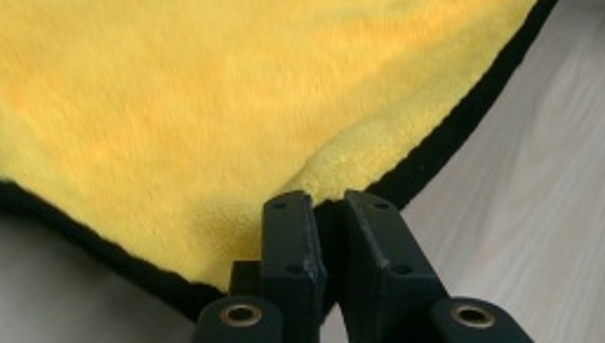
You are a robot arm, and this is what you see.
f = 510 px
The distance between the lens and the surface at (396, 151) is 18.8 cm.
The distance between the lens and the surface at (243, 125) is 19.6 cm.
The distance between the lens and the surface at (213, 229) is 16.0 cm.
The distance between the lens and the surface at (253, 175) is 18.0 cm.
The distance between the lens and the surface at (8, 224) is 16.1 cm.
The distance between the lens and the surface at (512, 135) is 27.2 cm.
